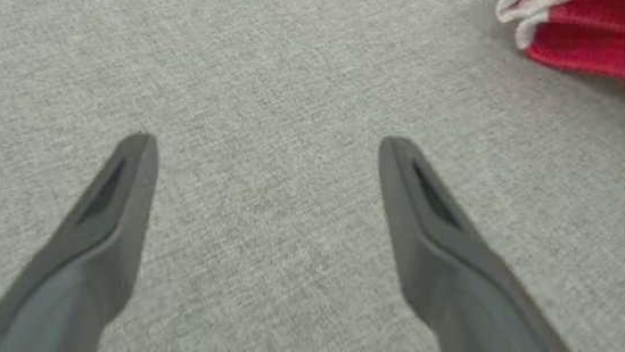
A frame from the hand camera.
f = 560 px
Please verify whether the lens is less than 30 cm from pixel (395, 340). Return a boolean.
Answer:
true
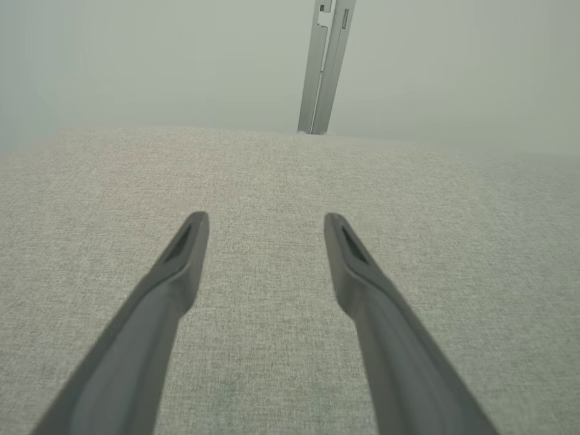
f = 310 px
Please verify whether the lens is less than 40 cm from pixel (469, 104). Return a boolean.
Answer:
false
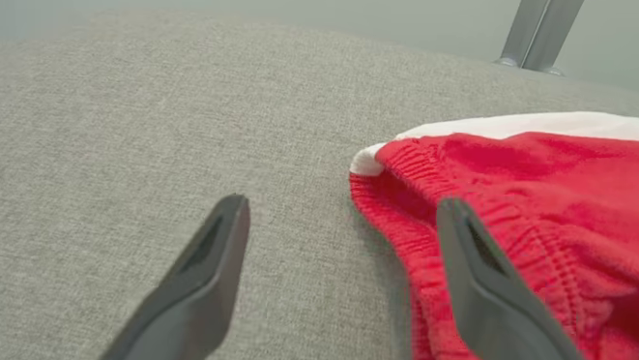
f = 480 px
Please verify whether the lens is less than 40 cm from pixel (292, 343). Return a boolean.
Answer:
true
